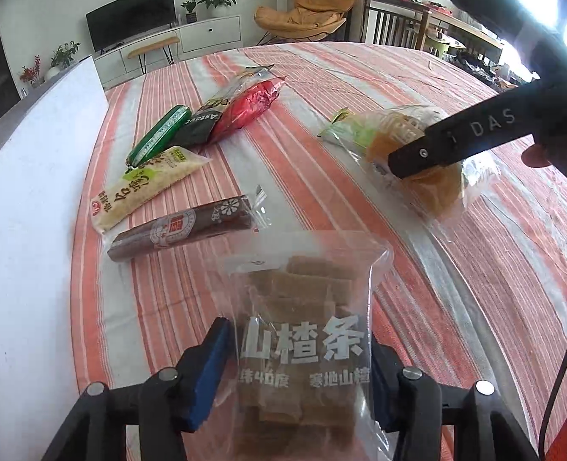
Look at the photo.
Q: the point at (152, 123) or the point at (303, 193) nearer to camera
A: Between the point at (152, 123) and the point at (303, 193), the one closer to the camera is the point at (303, 193).
Q: The point at (303, 193) to the point at (152, 123), how far?
A: The direct distance between the point at (303, 193) and the point at (152, 123) works out to 20.3 cm.
Q: Tell me if the point at (126, 125) is nearer to the camera than 20 cm. Write 1 for yes and 0 for no.
A: 0
Q: Report the depth value at the point at (453, 177).
A: Looking through the camera, the point at (453, 177) is about 13.0 cm away.
Q: Tell me how far into the scene the point at (327, 233) sits, measured from the camera.
A: Along the camera's viewing axis, the point at (327, 233) is 15.4 cm out.
Q: Say the depth of the point at (120, 411).
A: The camera is separated from the point at (120, 411) by 5.4 cm.
Q: What's the distance from my viewpoint to the point at (316, 129)?
A: The estimated depth of the point at (316, 129) from the camera is 22.5 cm.
Q: Q: distance between the point at (120, 411) and the point at (316, 129)?
A: The direct distance between the point at (120, 411) and the point at (316, 129) works out to 24.0 cm.
